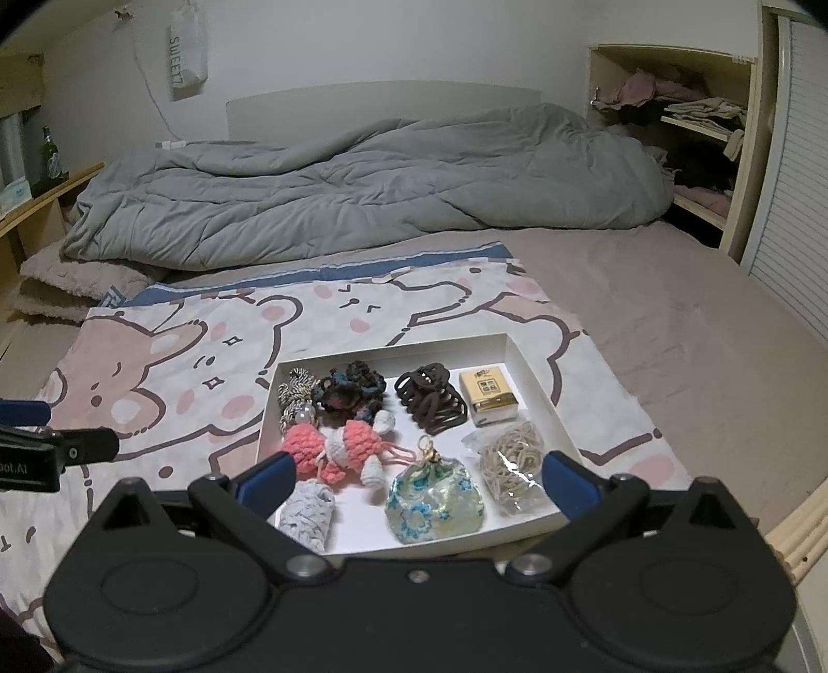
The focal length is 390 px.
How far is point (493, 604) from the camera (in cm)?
4.7
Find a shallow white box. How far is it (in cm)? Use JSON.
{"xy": [538, 393], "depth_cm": 43.4}
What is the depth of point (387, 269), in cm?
76.8
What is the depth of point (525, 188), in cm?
93.8
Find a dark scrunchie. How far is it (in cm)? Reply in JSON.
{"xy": [349, 396], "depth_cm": 43.2}
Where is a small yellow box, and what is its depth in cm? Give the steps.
Pixel: (489, 396)
Opposite edges: (467, 403), (510, 387)
Span in pixels = √((510 - 467)² + (403 - 387)²) = 46 px
Real span ≈ 5.6 cm
Depth = focal length × real span / span in pixels = 390 × 5.6 / 46 = 47.5 cm
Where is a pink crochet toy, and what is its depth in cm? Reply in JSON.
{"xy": [337, 448], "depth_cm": 37.4}
